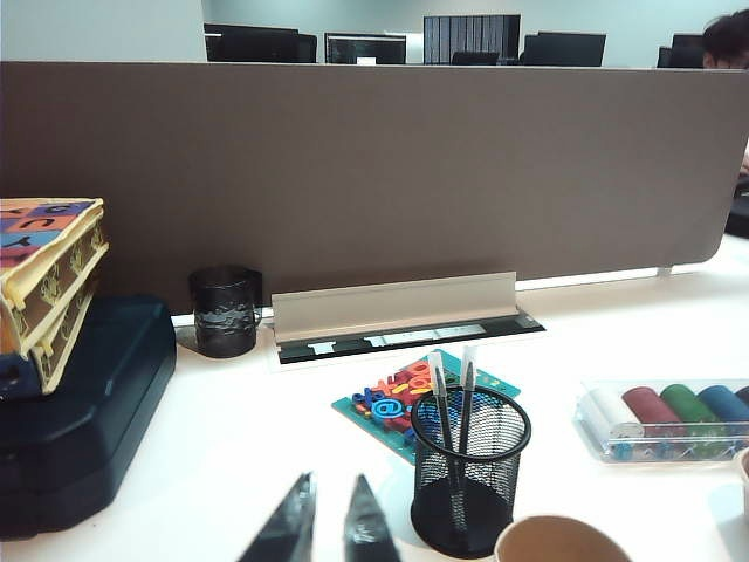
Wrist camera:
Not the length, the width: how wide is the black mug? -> Something like 78 millimetres.
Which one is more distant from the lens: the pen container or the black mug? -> Probably the black mug.
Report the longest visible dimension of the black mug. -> Around 118 millimetres long.
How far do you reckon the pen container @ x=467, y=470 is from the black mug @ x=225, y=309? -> 392 millimetres or so.
